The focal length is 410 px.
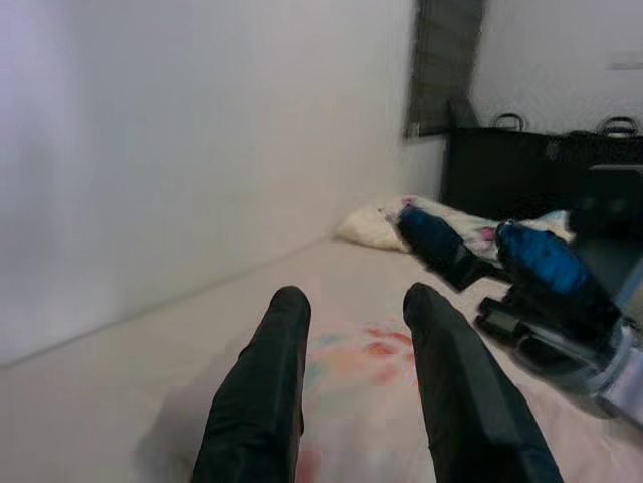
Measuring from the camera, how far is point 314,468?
0.404m

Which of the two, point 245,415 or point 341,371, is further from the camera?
point 341,371

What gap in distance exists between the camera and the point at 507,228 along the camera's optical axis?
248 millimetres

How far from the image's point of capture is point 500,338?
11.48 inches

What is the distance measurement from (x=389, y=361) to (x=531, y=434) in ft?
1.641

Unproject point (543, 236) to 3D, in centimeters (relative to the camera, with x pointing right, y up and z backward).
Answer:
(13.0, 0.3, -24.1)

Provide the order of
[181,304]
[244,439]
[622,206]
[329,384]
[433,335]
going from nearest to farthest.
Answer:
1. [244,439]
2. [433,335]
3. [622,206]
4. [329,384]
5. [181,304]

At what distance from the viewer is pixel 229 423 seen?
64 mm

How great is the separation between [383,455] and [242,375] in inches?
15.66

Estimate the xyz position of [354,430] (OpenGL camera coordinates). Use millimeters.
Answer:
(32, -204, -442)

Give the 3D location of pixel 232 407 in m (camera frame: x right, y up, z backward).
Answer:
(-0.015, -0.027, -0.066)

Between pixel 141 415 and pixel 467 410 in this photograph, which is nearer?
pixel 467 410

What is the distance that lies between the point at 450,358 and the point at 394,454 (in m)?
0.391

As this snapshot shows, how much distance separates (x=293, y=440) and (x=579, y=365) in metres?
0.268

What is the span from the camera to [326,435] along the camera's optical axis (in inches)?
17.41

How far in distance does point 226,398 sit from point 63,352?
0.881 meters

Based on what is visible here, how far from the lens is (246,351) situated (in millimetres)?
77

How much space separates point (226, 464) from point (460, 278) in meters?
0.216

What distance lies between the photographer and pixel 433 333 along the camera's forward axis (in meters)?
0.084

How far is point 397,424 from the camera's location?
44.6cm

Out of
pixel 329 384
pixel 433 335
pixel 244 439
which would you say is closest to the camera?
pixel 244 439

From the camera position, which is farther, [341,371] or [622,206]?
[341,371]

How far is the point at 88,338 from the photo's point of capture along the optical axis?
0.818 m
